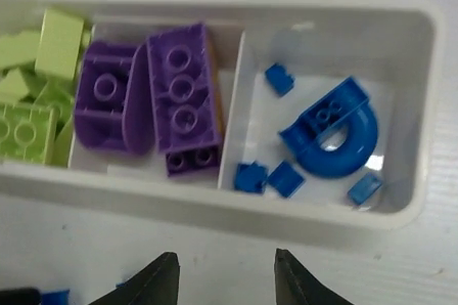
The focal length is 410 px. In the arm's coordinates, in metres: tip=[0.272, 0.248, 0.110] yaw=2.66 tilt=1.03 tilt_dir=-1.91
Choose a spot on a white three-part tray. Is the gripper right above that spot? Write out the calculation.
White three-part tray: at (220, 195)
Where the gripper would land: (266, 260)
Error right in the picture ≈ -0.009 m
Error up in the picture ≈ 0.027 m
Picture right, in the arm's axes = (cos(yaw), sin(yaw)) = (cos(2.66), sin(2.66)) = (-0.886, 0.463)
Picture up, in the arm's axes = (-sin(yaw), cos(yaw)) = (-0.463, -0.886)
Move = error right × picture right + error up × picture up = -0.009 × (-0.886, 0.463) + 0.027 × (-0.463, -0.886) = (-0.005, -0.028) m
Target = tip + move = (0.272, 0.248) + (-0.005, -0.028) = (0.267, 0.220) m
Distance to move = √((-0.005)² + (-0.028)²) = 0.028 m
Lined up (within 0.02 m)? 0.028 ≥ 0.02, so no
